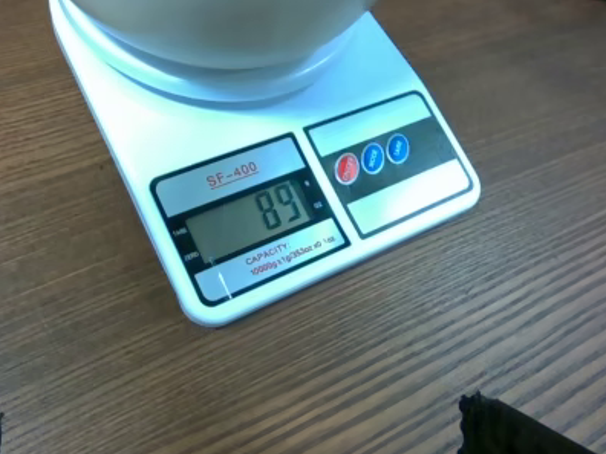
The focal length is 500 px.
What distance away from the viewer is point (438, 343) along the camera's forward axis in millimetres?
225

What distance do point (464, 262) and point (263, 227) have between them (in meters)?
0.104

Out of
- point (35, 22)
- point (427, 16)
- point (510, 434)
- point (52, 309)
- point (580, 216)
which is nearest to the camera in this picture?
point (510, 434)

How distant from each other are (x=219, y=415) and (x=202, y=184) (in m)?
0.091

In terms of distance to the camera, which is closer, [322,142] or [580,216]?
[322,142]

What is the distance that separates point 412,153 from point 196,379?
140 millimetres

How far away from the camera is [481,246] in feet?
0.832

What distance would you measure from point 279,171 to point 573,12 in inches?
10.40

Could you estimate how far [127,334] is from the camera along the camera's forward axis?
0.615ft

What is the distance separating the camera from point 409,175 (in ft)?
0.769

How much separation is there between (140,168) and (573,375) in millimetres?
213

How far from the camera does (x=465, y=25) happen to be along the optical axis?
32.1cm

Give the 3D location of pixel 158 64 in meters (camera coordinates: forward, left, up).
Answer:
(0.195, 0.058, 0.065)

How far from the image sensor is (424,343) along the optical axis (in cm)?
22.3

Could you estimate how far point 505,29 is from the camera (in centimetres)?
33.0

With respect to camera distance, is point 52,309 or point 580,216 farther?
point 580,216

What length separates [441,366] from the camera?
0.221m

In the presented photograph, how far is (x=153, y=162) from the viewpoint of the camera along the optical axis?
0.640 feet

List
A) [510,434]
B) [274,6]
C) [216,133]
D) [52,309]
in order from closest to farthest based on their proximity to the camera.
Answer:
[510,434], [274,6], [52,309], [216,133]

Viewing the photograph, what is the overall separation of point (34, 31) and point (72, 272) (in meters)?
0.130

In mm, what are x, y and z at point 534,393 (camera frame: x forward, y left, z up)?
(229, -101, -74)

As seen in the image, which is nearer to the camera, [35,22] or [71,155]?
[71,155]

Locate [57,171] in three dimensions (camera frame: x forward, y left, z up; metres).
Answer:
(0.207, 0.108, 0.024)
